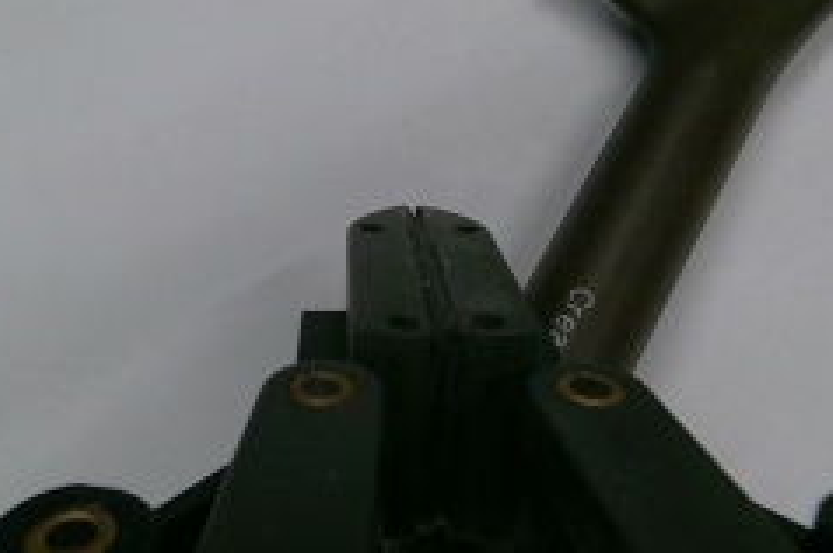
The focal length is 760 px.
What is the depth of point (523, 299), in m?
0.08
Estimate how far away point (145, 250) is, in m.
0.13
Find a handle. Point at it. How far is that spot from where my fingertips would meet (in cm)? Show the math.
Where the fingertips would meet: at (428, 286), depth: about 11.2 cm
Handle: at (621, 246), depth: about 10.2 cm
Forward = object depth - fingertip depth = 10.2 - 11.2 = -1.0 cm
Right of the fingertips: about 2.5 cm
Down from the fingertips: about -0.6 cm
Distance = sqrt(forward^2 + right^2 + down^2) = sqrt((-1.0)^2 + 2.5^2 + (-0.6)^2) = 2.8 cm
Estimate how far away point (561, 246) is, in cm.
10.3
